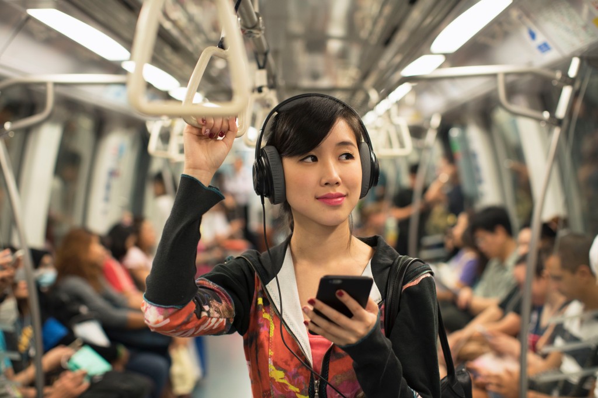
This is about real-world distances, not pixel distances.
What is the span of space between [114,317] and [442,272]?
3792mm

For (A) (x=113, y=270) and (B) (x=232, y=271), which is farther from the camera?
(A) (x=113, y=270)

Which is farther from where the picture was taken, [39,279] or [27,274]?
[39,279]

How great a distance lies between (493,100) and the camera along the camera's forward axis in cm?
522

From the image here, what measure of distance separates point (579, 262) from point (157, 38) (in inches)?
123

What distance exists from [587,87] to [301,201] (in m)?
2.45

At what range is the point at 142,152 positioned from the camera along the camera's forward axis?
691 centimetres

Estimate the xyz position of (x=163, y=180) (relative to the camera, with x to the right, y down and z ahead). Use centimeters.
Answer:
(-178, -25, 675)

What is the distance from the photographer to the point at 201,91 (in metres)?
4.32

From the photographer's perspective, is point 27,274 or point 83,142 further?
point 83,142

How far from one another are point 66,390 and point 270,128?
8.05 feet

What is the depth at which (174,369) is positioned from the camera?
14.8 ft

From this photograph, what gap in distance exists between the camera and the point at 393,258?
1.44m

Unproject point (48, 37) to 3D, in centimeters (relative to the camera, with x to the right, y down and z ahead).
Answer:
(-180, -116, 368)

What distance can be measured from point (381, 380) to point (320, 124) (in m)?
0.64

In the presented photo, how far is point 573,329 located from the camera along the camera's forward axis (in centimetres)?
292

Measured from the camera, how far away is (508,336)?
370cm

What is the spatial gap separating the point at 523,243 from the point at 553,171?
617 millimetres

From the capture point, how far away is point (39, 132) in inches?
187

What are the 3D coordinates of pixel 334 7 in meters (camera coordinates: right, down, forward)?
(0.31, -1.69, 4.54)

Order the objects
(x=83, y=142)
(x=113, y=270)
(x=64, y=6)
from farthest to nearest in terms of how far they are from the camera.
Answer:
(x=83, y=142) > (x=113, y=270) > (x=64, y=6)

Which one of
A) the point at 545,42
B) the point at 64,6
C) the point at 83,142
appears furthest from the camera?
the point at 83,142

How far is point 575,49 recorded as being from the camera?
311 cm
